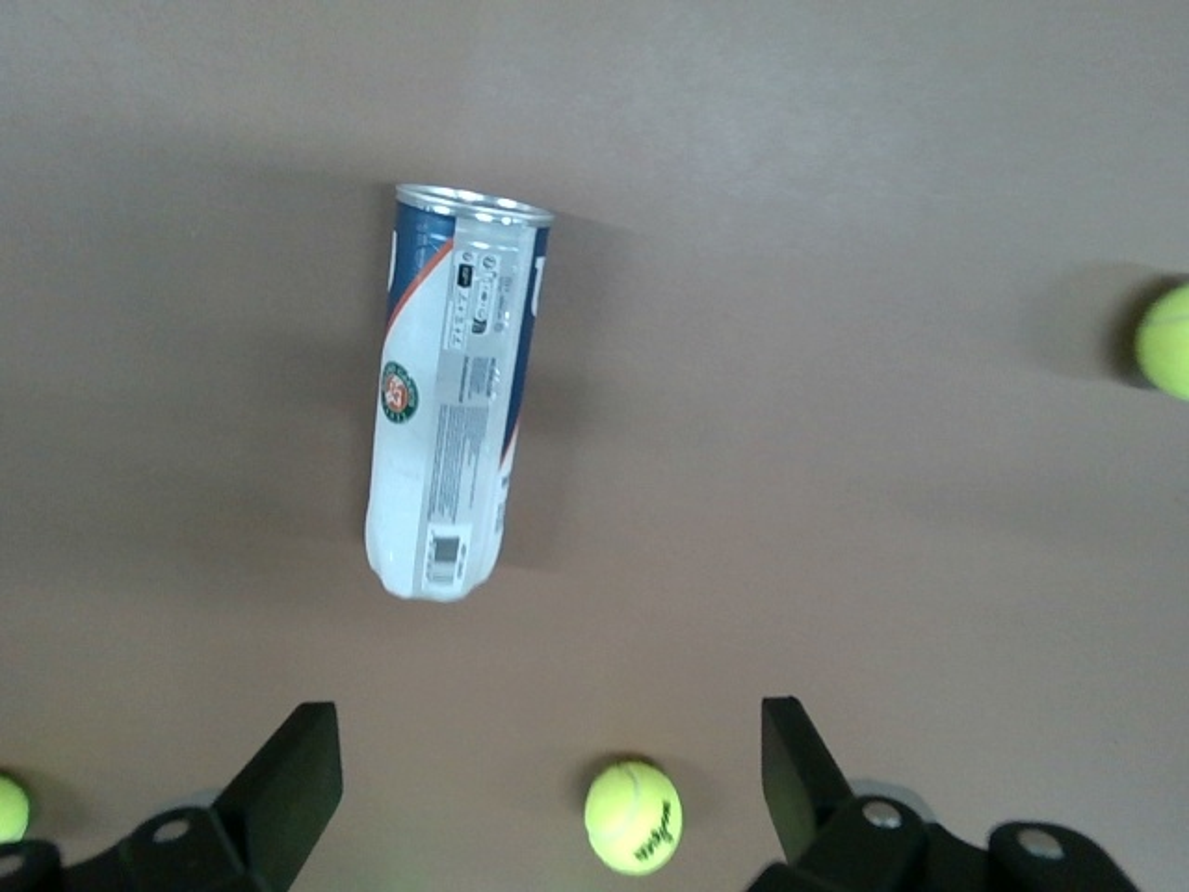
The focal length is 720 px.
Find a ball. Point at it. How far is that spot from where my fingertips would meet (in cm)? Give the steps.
Where the fingertips would meet: at (551, 710), depth ≈ 16.4 cm
Ball: at (634, 807), depth ≈ 48.1 cm
Forward = object depth - fingertip depth = 48.1 - 16.4 = 31.7 cm
Right of the fingertips ≈ 3.5 cm
Down from the fingertips ≈ 18.1 cm
Distance = sqrt(forward^2 + right^2 + down^2) = sqrt(31.7^2 + 3.5^2 + 18.1^2) = 36.7 cm
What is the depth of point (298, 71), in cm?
35.0
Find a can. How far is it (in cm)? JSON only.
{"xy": [469, 249], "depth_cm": 31.8}
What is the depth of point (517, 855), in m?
0.560
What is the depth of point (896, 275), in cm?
39.5
